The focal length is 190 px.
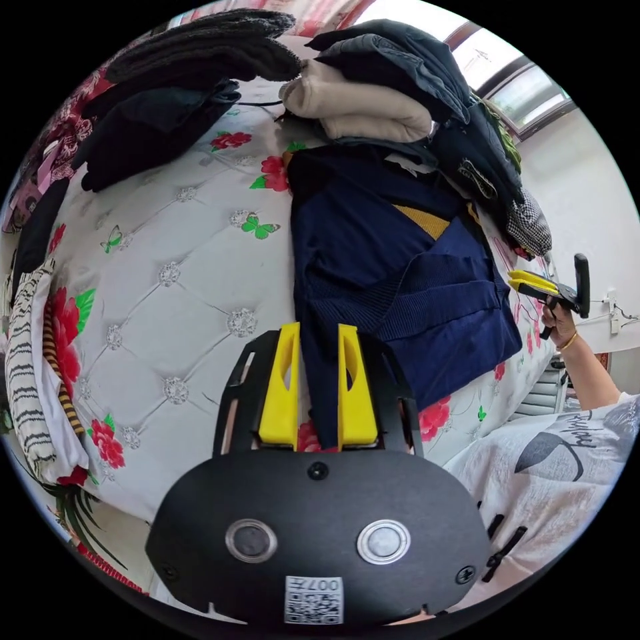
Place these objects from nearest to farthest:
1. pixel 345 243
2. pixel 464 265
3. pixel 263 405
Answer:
pixel 263 405 < pixel 345 243 < pixel 464 265

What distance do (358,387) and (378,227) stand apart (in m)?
0.273

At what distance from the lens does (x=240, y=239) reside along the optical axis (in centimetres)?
22.1

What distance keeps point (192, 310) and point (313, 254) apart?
0.532 feet

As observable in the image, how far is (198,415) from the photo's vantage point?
18.1cm

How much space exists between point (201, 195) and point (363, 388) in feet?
1.100

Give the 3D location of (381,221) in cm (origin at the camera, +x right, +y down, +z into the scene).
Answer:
(9.7, -17.1, 27.1)

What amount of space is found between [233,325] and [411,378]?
0.244m

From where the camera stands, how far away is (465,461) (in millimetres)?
264

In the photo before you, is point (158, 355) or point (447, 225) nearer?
point (158, 355)

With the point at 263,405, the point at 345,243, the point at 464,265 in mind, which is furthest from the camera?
the point at 464,265

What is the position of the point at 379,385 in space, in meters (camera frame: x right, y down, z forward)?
(0.026, 0.027, 0.081)

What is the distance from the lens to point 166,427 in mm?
166

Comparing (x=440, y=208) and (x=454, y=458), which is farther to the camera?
(x=440, y=208)

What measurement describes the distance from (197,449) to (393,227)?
43.2 centimetres

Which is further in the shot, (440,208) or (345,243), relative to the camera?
(440,208)

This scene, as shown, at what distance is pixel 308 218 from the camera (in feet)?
0.764

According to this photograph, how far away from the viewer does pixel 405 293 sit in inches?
10.00

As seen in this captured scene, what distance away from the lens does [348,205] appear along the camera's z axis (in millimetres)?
260

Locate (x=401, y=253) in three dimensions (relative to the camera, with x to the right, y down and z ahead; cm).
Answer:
(12.5, -11.4, 27.2)

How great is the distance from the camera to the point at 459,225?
1.104 feet

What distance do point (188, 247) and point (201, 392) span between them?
187 millimetres

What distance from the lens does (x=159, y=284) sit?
0.186 meters
